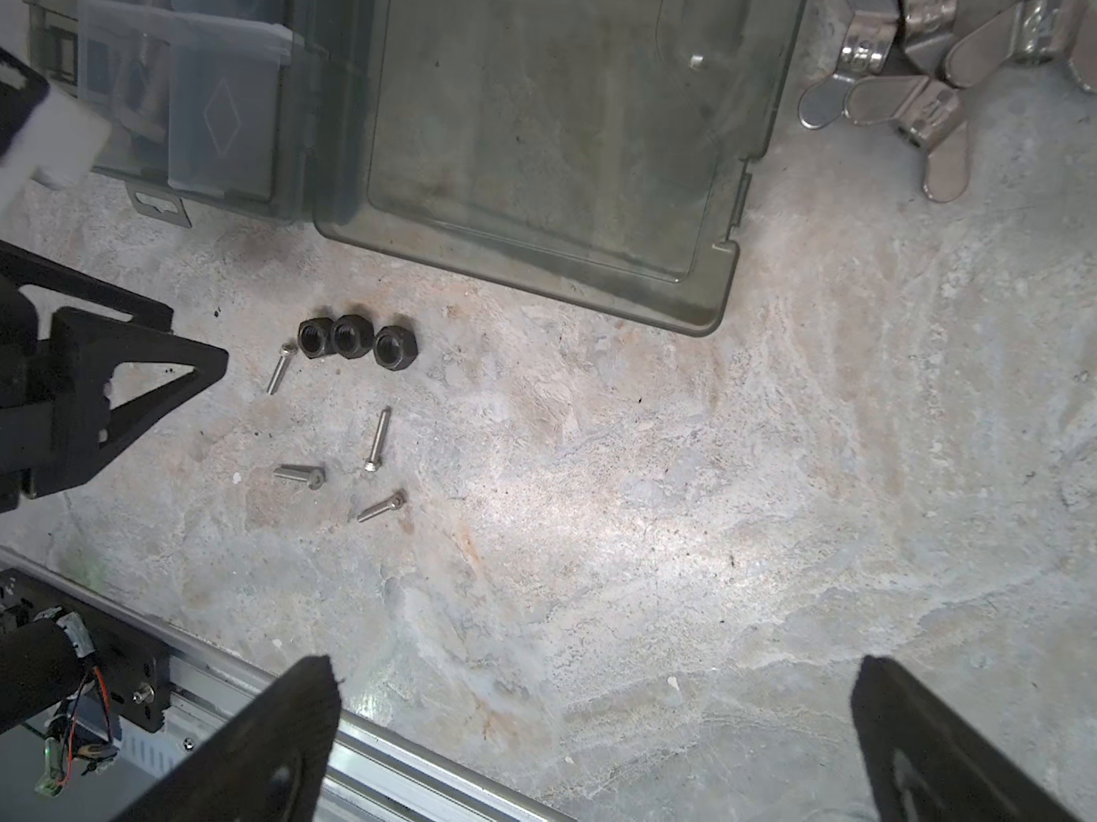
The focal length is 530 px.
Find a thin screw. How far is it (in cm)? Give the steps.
Pixel: (378, 442)
Endpoints: (370, 471), (390, 408)
Apparent size = sqrt((390 - 370)^2 + (471 - 408)^2) = 66 px
Real size ≈ 3.7 cm
Distance = focal length * real size / apparent size = 530 * 3.7 / 66 = 29.7 cm
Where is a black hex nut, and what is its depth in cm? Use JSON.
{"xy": [394, 340], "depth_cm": 29.7}
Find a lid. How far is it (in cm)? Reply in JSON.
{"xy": [547, 47], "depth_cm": 24.7}
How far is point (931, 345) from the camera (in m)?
0.213
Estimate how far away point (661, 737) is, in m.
0.279
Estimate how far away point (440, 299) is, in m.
0.287
